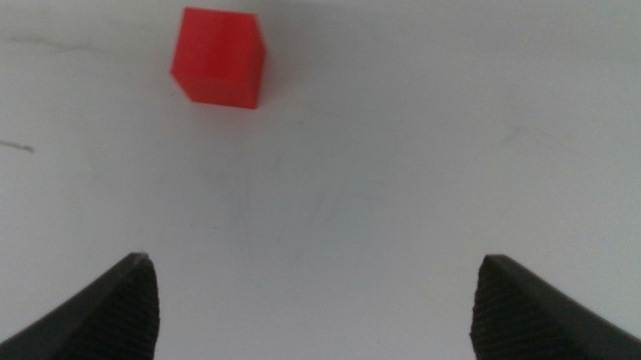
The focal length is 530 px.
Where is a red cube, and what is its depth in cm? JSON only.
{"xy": [219, 57], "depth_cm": 34.1}
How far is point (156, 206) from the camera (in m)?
0.369
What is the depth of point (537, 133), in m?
0.356
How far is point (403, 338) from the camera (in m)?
0.327
